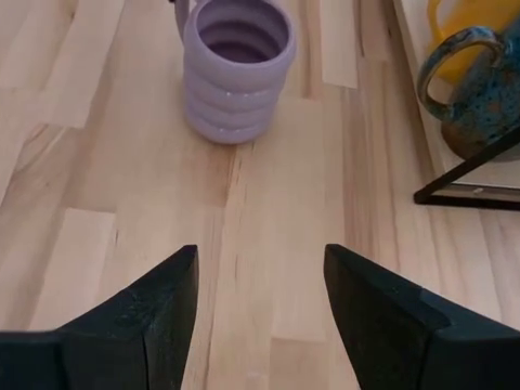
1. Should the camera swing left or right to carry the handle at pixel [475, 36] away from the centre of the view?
left
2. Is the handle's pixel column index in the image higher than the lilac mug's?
yes
